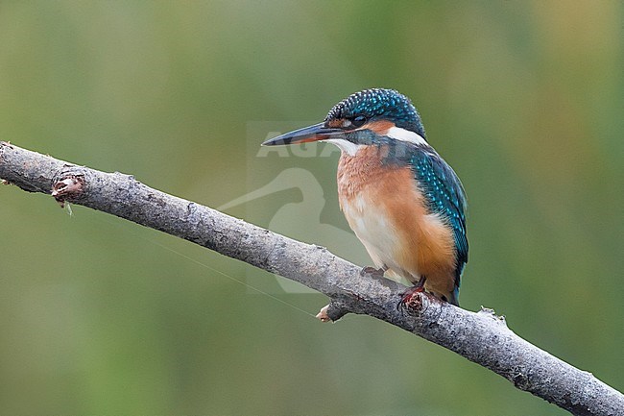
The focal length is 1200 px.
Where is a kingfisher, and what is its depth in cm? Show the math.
Location: (395, 190)
Edge pixels: (347, 98), (458, 304)
Size in the image = sqrt((458 - 347)^2 + (304 - 98)^2) = 234 px
Real size: about 10.8 cm
Distance from the camera = focal length * real size / size in the image = 1200 * 10.8 / 234 = 55.4 cm
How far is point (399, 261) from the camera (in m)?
0.56
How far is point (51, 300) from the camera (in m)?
0.68
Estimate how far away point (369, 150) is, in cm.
56.3
